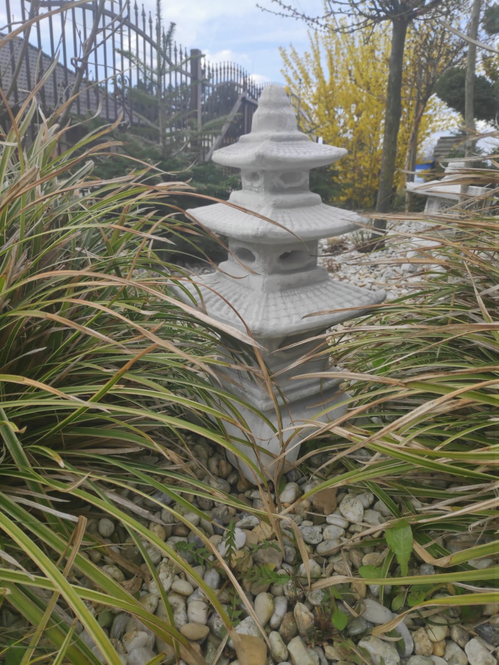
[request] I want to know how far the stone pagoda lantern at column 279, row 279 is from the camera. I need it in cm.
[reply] ~130.4 centimeters
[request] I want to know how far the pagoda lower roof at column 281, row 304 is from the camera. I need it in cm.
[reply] ~126.3 centimeters
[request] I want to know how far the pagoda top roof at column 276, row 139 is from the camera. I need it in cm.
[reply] ~128.5 centimeters
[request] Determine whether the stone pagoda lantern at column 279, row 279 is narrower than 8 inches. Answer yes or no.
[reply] No
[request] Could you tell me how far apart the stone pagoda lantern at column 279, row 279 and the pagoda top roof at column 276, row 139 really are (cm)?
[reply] ~26.1 centimeters
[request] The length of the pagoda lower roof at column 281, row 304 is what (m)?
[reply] ~0.382 meters
